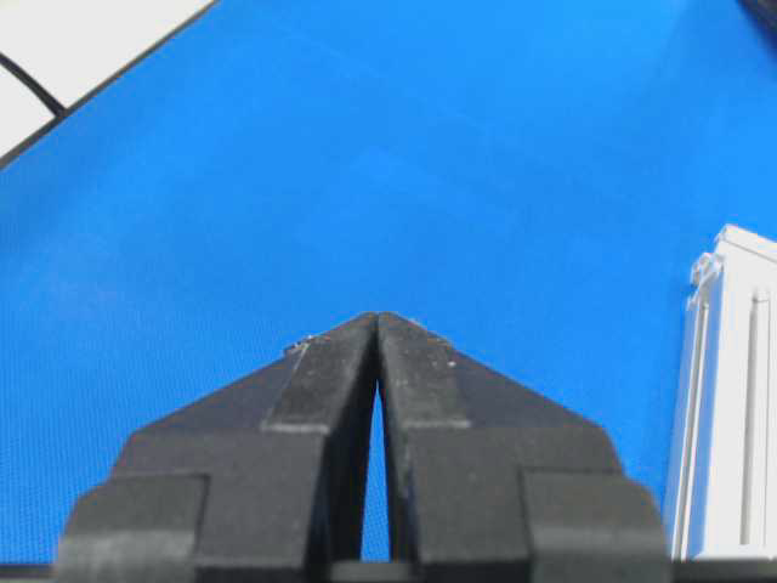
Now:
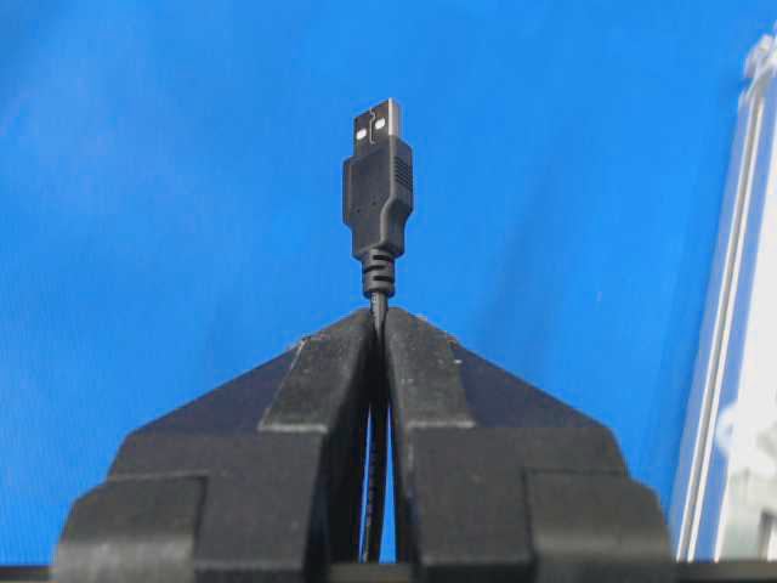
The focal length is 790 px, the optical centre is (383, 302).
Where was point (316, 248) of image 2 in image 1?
hidden
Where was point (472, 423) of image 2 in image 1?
on the gripper
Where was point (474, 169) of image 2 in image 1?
[452, 341]
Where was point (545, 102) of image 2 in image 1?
[517, 290]
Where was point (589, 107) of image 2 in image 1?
[555, 297]
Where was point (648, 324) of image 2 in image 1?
hidden
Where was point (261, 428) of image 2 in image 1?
on the gripper
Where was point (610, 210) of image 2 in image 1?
[576, 385]
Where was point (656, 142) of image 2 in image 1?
[615, 331]
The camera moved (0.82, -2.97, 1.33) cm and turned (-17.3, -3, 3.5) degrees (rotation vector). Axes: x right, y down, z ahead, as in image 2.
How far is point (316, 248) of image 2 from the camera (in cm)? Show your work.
In image 1: hidden, so can't triangulate
Depth ~ 24.8 cm
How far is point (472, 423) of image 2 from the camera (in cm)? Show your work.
In image 1: it moves with the camera, so can't triangulate
Depth ~ 9.5 cm
